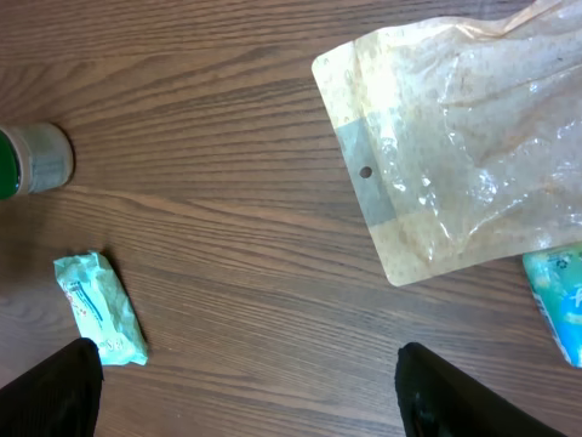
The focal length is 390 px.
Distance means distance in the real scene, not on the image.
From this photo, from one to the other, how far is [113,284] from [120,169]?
0.390 ft

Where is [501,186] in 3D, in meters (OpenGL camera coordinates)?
(0.119, 0.018, -0.234)

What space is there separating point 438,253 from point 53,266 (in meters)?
0.409

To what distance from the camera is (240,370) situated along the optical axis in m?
0.367

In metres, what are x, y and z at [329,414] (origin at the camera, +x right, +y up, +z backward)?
(0.032, -0.168, -0.342)

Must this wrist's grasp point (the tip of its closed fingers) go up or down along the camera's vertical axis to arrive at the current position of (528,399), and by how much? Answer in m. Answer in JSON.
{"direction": "down", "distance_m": 0.087}

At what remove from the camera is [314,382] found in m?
0.339

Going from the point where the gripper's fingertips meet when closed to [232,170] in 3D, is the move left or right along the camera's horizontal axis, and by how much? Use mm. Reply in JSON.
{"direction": "left", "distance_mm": 39}

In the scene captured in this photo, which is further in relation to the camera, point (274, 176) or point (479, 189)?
point (274, 176)

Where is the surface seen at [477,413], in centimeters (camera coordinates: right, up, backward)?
(3.1, -3.2, -6.8)

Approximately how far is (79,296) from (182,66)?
255 mm

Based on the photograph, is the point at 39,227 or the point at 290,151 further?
the point at 39,227

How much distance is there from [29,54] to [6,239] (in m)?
0.231

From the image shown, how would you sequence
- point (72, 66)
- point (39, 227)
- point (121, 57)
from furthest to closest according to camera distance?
1. point (39, 227)
2. point (72, 66)
3. point (121, 57)

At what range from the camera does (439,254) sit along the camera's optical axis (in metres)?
0.261

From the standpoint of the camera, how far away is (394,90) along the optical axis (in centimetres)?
23.4

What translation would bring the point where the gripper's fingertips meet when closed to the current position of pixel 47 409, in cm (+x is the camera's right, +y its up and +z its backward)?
(-3.5, 0.0, 2.8)

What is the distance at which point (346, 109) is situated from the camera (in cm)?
23.9

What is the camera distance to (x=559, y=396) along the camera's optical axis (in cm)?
26.9

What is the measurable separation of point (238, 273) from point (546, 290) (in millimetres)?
217

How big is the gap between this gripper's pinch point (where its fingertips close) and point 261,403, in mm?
308

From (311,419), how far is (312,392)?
2.9 centimetres

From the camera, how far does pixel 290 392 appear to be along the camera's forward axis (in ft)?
1.154

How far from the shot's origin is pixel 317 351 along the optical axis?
330 millimetres

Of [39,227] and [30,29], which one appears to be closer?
[30,29]

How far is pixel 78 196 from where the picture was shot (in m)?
0.389

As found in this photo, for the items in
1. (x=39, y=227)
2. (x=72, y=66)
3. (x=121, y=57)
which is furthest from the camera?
(x=39, y=227)
